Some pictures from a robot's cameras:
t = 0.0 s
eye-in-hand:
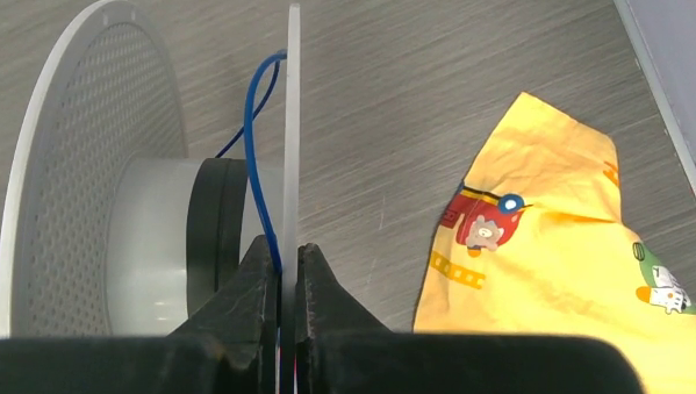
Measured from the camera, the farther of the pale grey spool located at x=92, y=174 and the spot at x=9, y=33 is the spot at x=9, y=33.
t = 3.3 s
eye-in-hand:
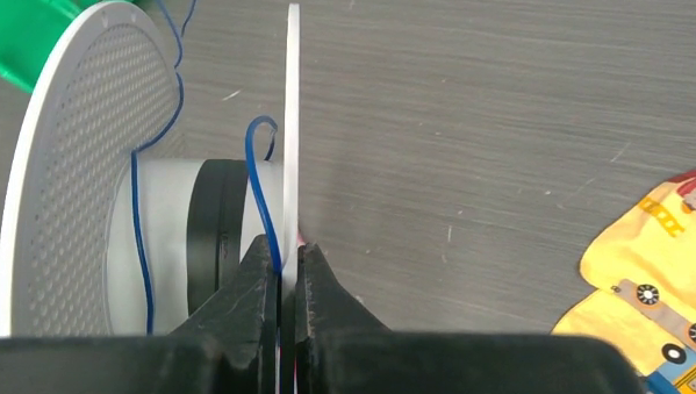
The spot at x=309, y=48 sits 62.1 centimeters from the camera.
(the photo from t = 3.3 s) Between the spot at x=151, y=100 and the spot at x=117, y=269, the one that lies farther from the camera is the spot at x=151, y=100.
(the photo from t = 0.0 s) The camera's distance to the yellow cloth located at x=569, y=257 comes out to 39.3 centimeters.
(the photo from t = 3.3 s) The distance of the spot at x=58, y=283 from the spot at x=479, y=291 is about 44.3 centimeters.
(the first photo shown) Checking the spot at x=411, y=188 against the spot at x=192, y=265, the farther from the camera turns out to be the spot at x=411, y=188.
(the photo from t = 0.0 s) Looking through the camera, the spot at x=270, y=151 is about 42.0 centimeters away.
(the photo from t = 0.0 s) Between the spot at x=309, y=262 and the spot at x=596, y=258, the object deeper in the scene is the spot at x=596, y=258.
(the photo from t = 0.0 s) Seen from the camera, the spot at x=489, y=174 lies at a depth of 41.1 centimeters.
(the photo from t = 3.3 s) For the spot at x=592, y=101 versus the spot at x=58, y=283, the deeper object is the spot at x=592, y=101.
